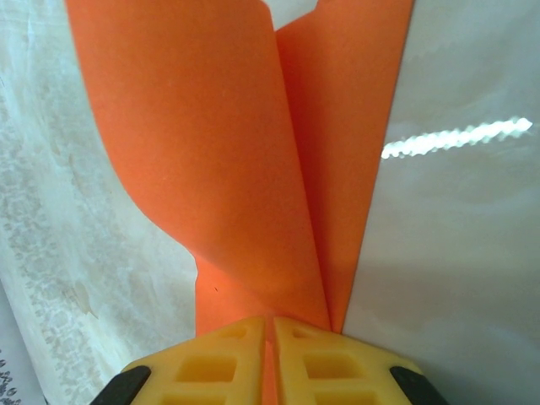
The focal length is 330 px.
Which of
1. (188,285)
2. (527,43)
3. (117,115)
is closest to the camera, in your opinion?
(527,43)

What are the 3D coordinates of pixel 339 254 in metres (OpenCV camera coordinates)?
(0.015, 0.010, 0.070)

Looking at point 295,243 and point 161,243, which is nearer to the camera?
point 295,243

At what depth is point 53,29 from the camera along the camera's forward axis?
0.138m

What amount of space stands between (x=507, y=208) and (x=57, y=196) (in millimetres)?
224

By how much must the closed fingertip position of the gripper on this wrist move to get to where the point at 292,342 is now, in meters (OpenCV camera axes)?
(0.004, -0.005, -0.021)

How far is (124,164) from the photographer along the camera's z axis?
0.220ft

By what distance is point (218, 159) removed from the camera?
66 mm

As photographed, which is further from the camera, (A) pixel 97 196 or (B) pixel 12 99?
(B) pixel 12 99

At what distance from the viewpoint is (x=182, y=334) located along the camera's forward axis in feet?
0.441

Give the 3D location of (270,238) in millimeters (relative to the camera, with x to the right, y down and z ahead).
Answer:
(0, 7, 73)

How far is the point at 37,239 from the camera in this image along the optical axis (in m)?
0.274

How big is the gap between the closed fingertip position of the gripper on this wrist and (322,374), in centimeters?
2.5

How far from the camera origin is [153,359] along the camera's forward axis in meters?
0.066

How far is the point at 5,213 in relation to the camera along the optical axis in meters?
0.347

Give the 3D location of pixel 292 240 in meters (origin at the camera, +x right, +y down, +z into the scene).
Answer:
(0.005, 0.008, 0.073)

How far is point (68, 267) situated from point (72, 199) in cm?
7.3

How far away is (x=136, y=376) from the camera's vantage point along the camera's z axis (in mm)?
60

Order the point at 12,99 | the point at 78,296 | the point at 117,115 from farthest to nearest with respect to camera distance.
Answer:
the point at 78,296
the point at 12,99
the point at 117,115

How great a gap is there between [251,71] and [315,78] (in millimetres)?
12

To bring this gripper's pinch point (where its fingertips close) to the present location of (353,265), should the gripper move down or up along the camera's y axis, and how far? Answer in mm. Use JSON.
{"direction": "up", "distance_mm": 23}

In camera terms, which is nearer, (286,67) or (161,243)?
(286,67)

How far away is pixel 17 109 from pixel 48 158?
0.154 feet

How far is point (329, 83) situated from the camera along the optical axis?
0.061 metres

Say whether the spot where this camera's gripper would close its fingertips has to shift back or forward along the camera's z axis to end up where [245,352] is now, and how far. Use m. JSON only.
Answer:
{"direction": "back", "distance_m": 0.024}

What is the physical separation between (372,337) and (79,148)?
150 mm

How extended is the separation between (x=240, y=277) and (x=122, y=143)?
0.040 meters
